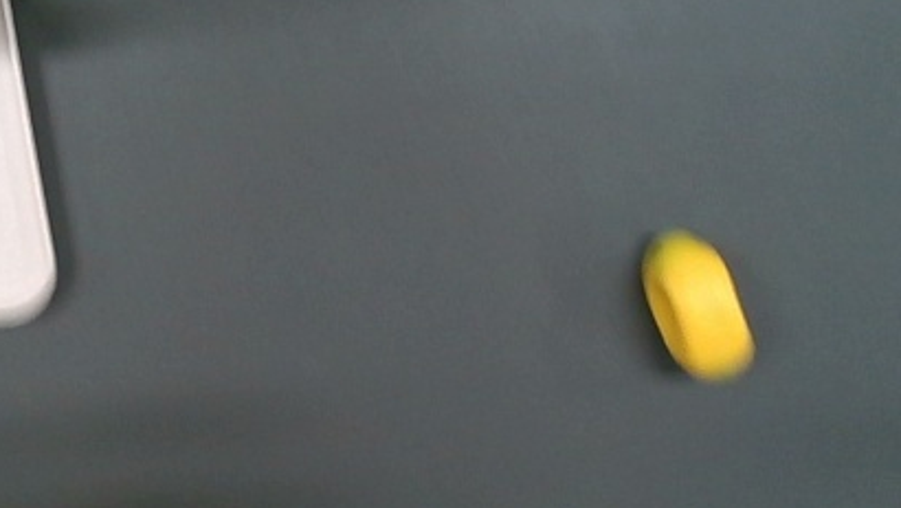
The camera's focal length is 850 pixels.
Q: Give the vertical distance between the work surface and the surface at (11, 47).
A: 0.0 cm
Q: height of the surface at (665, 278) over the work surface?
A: 4.3 cm
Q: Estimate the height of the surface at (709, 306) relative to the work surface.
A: 5.6 cm
